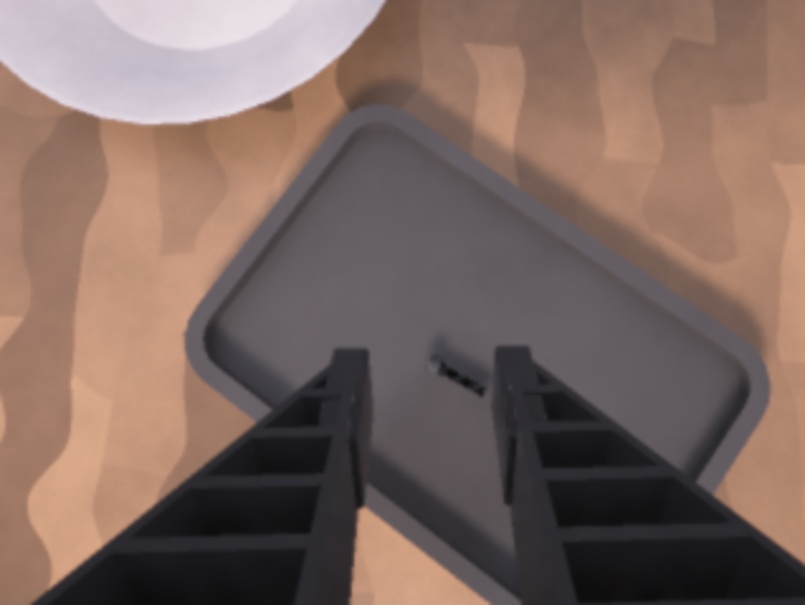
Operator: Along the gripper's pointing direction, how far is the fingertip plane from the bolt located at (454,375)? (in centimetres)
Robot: 7.0 centimeters
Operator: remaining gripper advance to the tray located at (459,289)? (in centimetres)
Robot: 9.5 centimeters
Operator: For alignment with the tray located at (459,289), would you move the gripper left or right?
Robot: right
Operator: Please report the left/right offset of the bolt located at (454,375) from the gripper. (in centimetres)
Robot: right 0.8 centimeters
